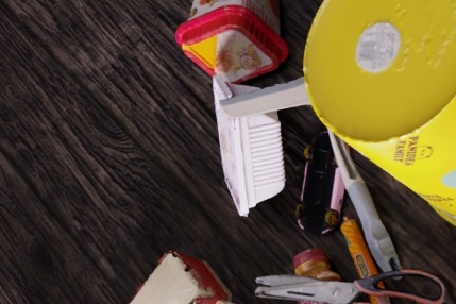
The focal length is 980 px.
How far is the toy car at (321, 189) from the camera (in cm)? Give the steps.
Endpoints: (328, 132), (313, 235)
Physical size: about 12.2 cm
Size in pixels = sqrt((328 - 313)^2 + (235 - 132)^2) = 104 px
Distance from the camera = focal length * physical size / size in pixels = 980 * 12.2 / 104 = 115.0 cm
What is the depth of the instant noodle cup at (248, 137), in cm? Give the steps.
Endpoints: (230, 83), (245, 216)
Physical size: about 15.8 cm
Size in pixels = sqrt((245 - 230)^2 + (216 - 83)^2) = 134 px
Distance from the camera = focal length * physical size / size in pixels = 980 * 15.8 / 134 = 115.6 cm
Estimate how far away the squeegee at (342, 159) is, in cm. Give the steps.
Endpoints: (216, 87), (400, 266)
Physical size: about 28.7 cm
Size in pixels = sqrt((400 - 216)^2 + (266 - 87)^2) = 257 px
Distance from the camera = focal length * physical size / size in pixels = 980 * 28.7 / 257 = 109.4 cm
